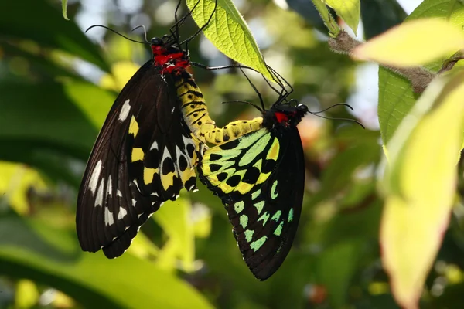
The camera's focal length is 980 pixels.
Query: How far does the camera sit from the butterfly at 141,151? Answer in cm. Digits only.
Result: 44.3
Query: The mating butterfly pair at 171,155 — depth? Answer in cm. Digits only.
Result: 45.3
Query: I need to know which of the spot at 175,80 and the spot at 443,31 is farther from the camera.
Result: spot at 175,80
Query: Compute the depth of the spot at 56,257 in camera coordinates. Answer in cm. Digits only.
Result: 50.1
Query: Estimate the distance from the camera to the spot at 143,74. Answer in cm. Digits only.
Result: 43.4
Query: Now find how far the butterfly at 141,151 is from the mating butterfly pair at 171,155. Answer in cm. Digits only.
Result: 1.7
Query: From the spot at 56,257, how far is the spot at 143,74? Answer in cm. Digits only.
Result: 12.2
